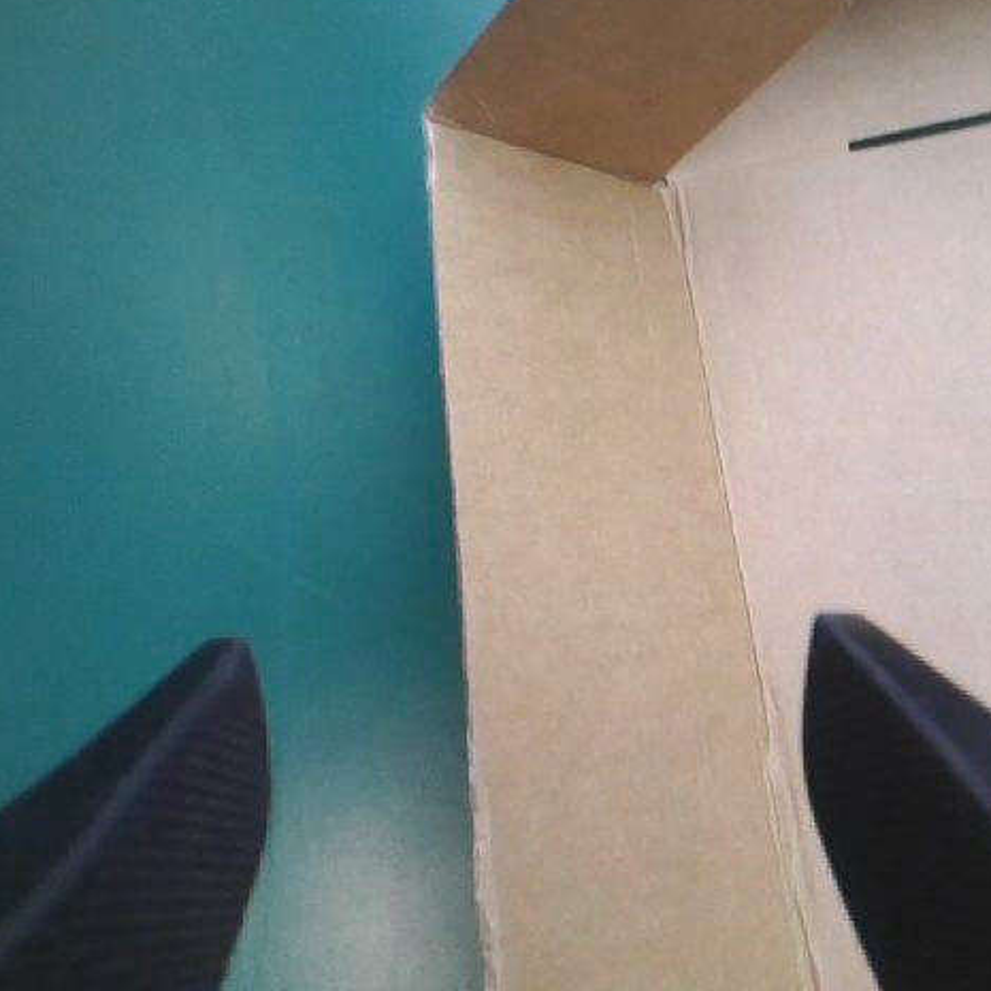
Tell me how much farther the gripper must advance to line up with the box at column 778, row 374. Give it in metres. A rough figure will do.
0.22 m or so.
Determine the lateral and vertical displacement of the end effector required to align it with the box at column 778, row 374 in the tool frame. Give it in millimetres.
The alignment correction needed for the box at column 778, row 374 in the tool frame is 84 mm right and 32 mm down.
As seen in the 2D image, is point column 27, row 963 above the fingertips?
No.
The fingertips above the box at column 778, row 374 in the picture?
No.
